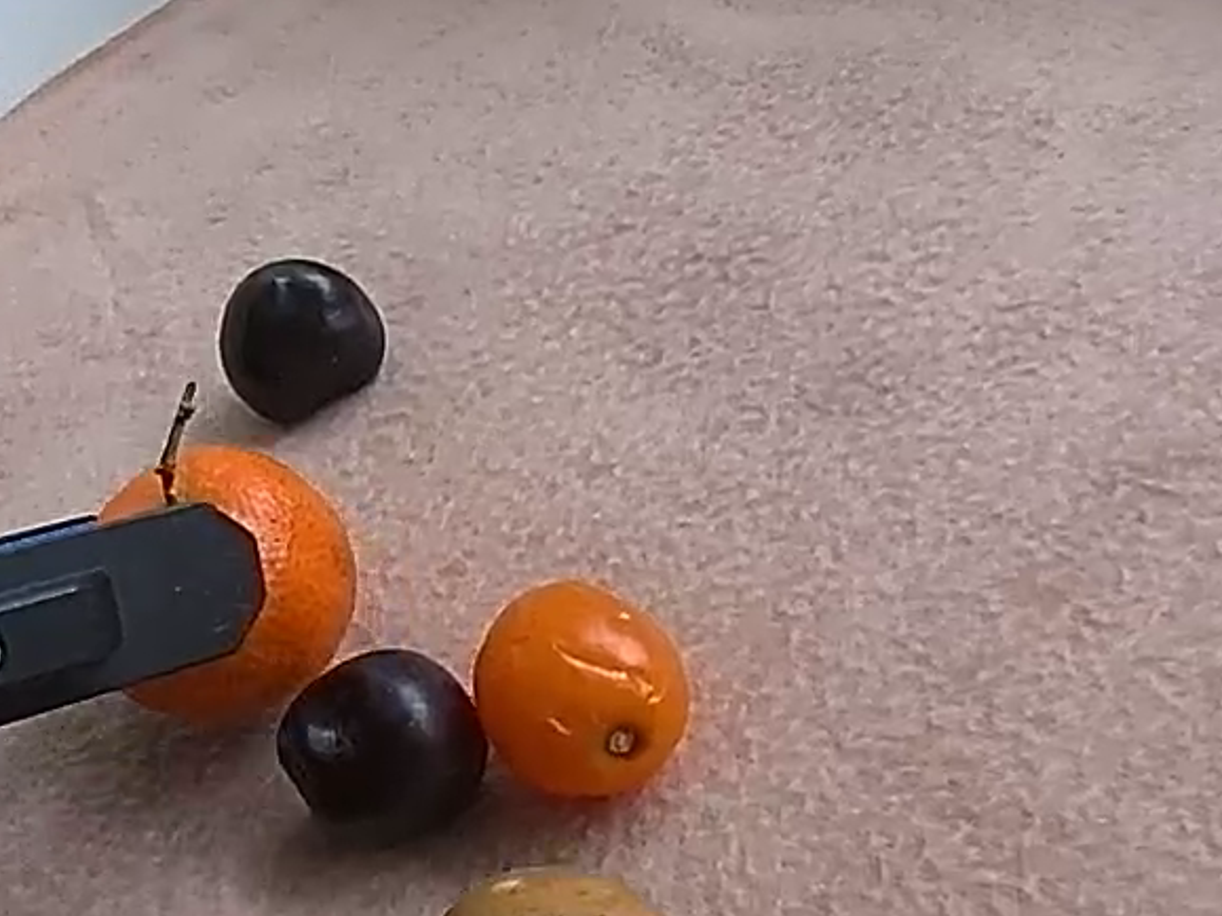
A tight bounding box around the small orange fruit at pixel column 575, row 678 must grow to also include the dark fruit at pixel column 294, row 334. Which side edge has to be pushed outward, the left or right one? left
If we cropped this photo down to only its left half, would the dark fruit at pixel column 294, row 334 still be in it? yes
